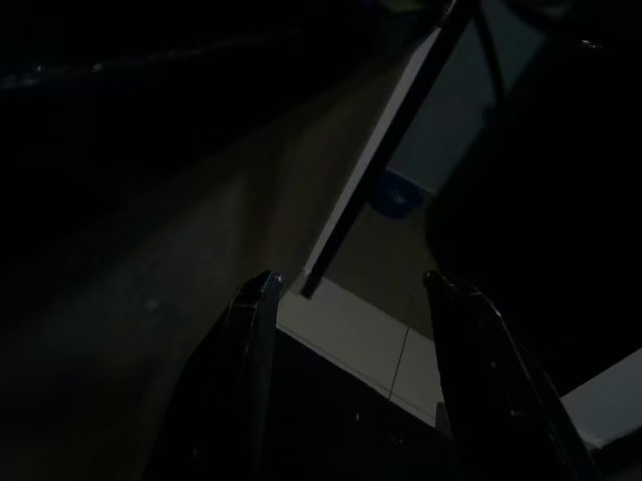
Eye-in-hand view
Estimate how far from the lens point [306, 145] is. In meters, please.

0.444 m

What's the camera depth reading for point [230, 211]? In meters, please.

0.324 m

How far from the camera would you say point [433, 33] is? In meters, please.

0.808 m

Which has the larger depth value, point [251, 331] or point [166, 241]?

Point [166, 241]

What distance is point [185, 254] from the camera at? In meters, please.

0.281 m

